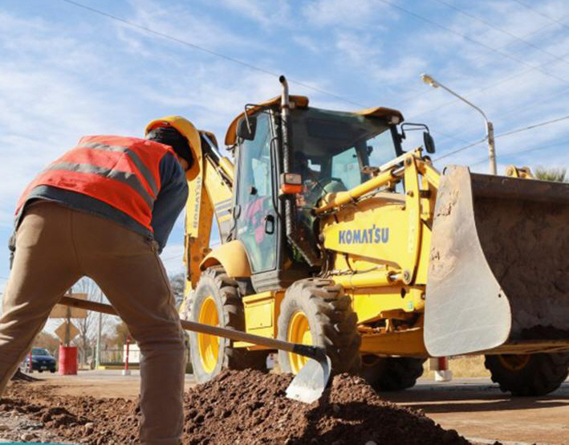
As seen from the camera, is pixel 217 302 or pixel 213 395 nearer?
pixel 213 395

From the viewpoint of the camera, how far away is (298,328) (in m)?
7.18

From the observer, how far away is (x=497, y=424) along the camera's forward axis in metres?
5.50

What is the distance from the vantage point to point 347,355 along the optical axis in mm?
6449

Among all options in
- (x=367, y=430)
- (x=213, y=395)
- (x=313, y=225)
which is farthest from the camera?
(x=313, y=225)

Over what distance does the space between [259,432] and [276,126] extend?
4.39m

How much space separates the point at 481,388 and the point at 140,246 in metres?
8.40

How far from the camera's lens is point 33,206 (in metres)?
3.12

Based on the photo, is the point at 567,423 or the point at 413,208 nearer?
the point at 567,423

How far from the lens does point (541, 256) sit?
18.1 feet

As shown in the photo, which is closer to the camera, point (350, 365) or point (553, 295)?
point (553, 295)

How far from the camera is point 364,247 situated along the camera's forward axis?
7.31 meters

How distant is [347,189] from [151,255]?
5143mm

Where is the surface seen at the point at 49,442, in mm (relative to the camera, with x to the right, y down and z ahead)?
(-1368, 1281, 4406)

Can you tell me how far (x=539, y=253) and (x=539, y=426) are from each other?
1.22 metres

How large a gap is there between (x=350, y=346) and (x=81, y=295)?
64.5ft

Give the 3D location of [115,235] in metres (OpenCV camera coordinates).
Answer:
(-0.68, 0.05, 3.05)

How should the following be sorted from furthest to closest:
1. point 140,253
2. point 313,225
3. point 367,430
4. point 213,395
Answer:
point 313,225, point 213,395, point 367,430, point 140,253

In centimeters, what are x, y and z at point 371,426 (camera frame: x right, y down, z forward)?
(46, 109, 403)

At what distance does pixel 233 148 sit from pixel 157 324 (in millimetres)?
6654

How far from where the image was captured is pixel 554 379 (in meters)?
8.20

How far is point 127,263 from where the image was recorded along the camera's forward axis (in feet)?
10.1

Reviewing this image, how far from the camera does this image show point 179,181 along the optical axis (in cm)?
342
